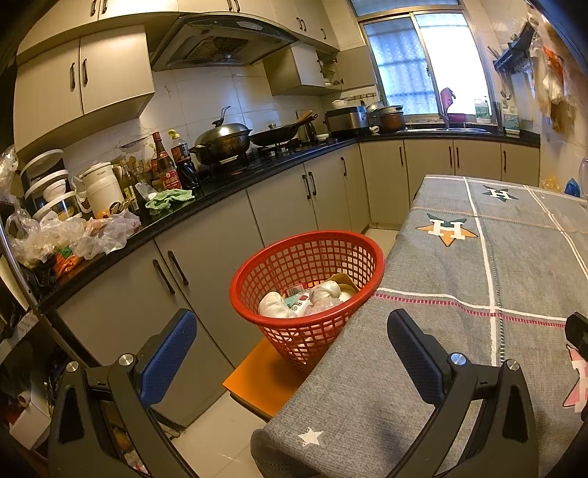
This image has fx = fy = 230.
- Tell me which of the point at (474, 223) and the point at (230, 57) sits nearer to the lens.
= point at (474, 223)
- Tell me which of the point at (218, 317) and the point at (149, 378) sits nearer to the lens.
= point at (149, 378)
- Tell me which of the point at (107, 335) and the point at (422, 236) sits nearer to the lens.
= point at (422, 236)
- What's the range from the camera to the point at (412, 195), in inches? Just the number.
= 59.2
- Find the real distance, not the image one, between the point at (474, 223) and the point at (218, 317). (Unit: inches) Just the number.
= 32.5
